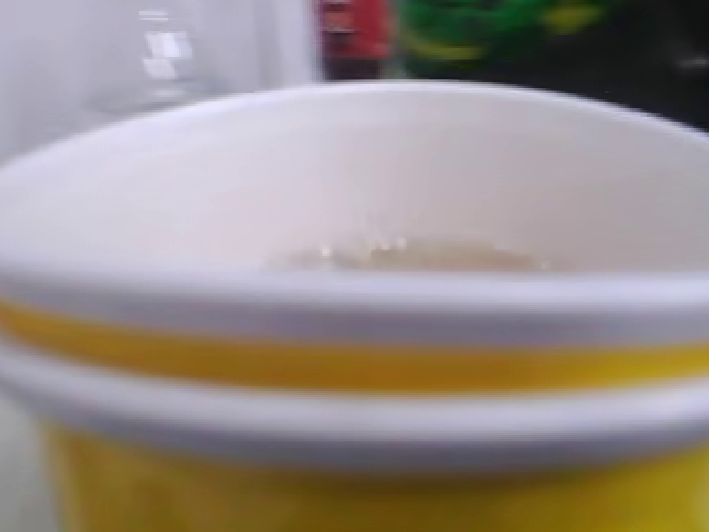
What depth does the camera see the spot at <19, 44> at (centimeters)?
43.0
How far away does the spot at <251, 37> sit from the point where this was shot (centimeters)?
51.7
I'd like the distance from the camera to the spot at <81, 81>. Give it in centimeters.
45.7
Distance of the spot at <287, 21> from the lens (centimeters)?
52.7
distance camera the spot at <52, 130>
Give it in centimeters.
45.3
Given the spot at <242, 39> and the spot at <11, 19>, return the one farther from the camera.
spot at <242, 39>
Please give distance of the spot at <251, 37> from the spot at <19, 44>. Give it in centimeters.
13.6
